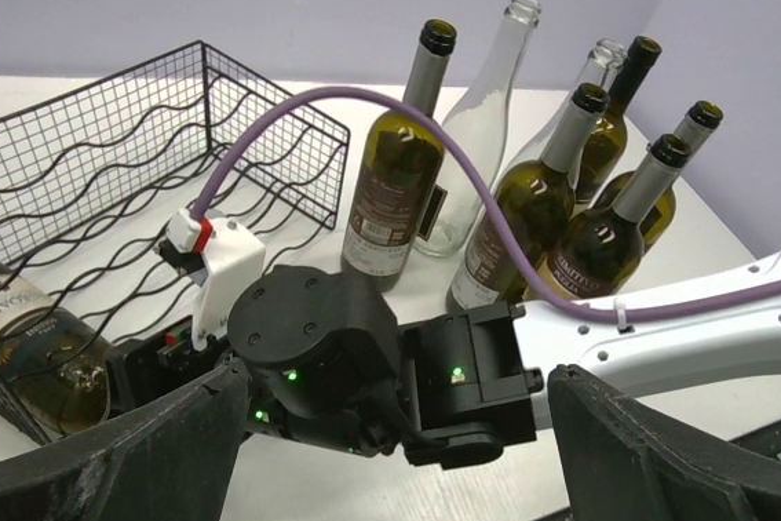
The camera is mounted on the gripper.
What depth does the camera see the dark wine bottle @ (59, 387) at? I need it in centimeters. Digits only.
Answer: 39.1
For alignment with the dark wine bottle @ (59, 387), is a rightward move of the end effector required?
Answer: Nope
